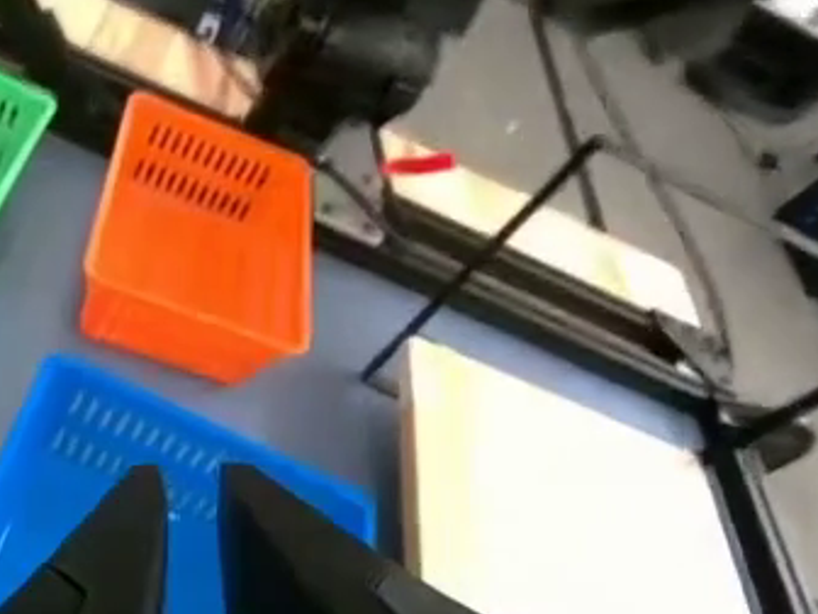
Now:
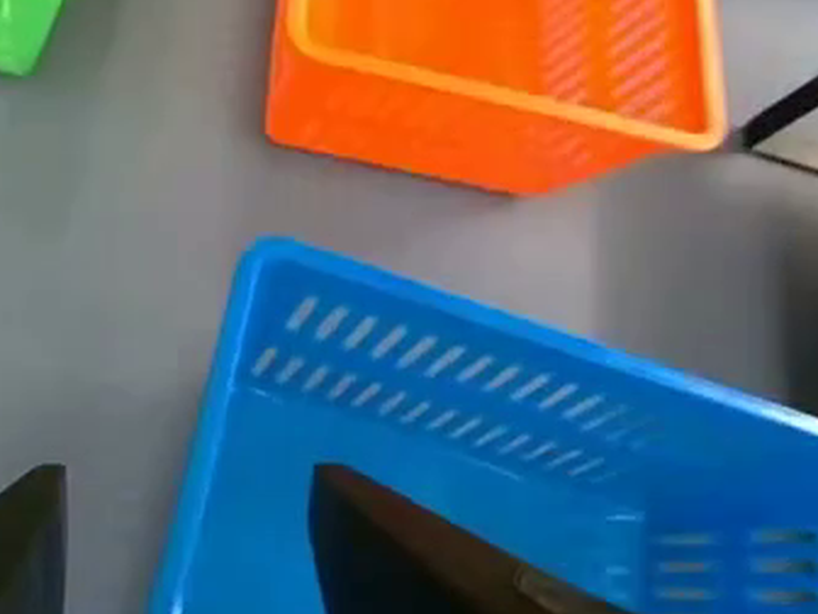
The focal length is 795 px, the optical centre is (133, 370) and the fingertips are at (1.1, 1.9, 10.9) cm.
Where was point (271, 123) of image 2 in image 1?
[83, 323]
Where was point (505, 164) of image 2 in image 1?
[211, 360]
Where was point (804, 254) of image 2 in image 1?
[384, 440]
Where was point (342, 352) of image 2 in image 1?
[98, 429]
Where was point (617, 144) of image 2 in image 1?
[259, 348]
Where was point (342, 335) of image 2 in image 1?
[98, 418]
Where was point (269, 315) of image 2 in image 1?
[58, 403]
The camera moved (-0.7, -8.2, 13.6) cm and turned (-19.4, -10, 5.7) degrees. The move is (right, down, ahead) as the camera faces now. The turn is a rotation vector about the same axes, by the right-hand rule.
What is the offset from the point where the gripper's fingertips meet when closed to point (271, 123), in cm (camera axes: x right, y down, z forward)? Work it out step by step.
Match in image 1: (83, 323)
Lens distortion: small
With the camera's turn undone = (83, 323) rotated by (19.4, 10, -5.7) degrees = (206, 34)
Parallax in y = 34 - 123 = -89 px
Pixels from centre = 34 - 370 = -336 px
Depth = (focal length * move down - pixels from centre * move ahead) / parallax = (795 * (-8.2) - (-336) * 13.6) / (-89) = (-6519 - (-4569.6)) / (-89) = -1949.4 / (-89) = 21.9 cm
Right of the camera = (x - centre x) * depth / focal length = (271 - 133) * 21.9 / 795 = 3.8 cm
Down from the camera = (y - centre y) * depth / focal length = (123 - 370) * 21.9 / 795 = -6.8 cm
Offset = (right, down, depth) - fingertips = (3.8, -6.8, 21.9) - (1.1, 1.9, 10.9) = (2.7, -8.7, 11.0) cm
If I closed now, would that point be between the fingertips? no
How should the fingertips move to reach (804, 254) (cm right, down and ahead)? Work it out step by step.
Match in image 1: (384, 440)
Lens distortion: small
With the camera's turn undone = (384, 440) rotated by (19.4, 10, -5.7) degrees = (553, 124)
Parallax in x = 553 - 804 = -251 px
Pixels from centre = 553 - 133 = 420 px
Depth = (focal length * move right - pixels from centre * move ahead) / parallax = (795 * (-0.7) - 420 * 13.6) / (-251) = (-556.5 - 5712) / (-251) = -6268.5 / (-251) = 25.0 cm
Right of the camera: about 21.5 cm
Down from the camera: about -3.7 cm
Offset = (right, down, depth) - fingertips = (21.5, -3.7, 25.0) - (1.1, 1.9, 10.9) = (20.4, -5.6, 14.1) cm
If I closed now, would that point be between the fingertips? no
